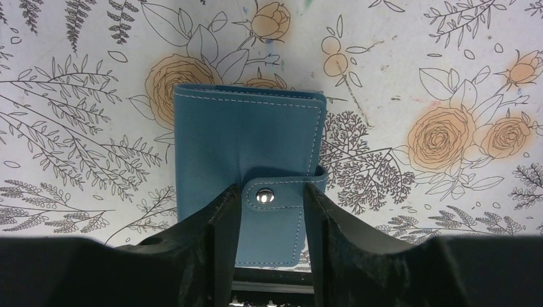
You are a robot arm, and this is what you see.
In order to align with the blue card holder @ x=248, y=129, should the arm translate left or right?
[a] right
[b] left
b

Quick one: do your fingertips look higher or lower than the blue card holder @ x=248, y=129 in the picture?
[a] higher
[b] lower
b

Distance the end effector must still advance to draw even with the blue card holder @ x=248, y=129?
0.015 metres

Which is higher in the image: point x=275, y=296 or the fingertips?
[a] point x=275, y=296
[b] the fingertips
b

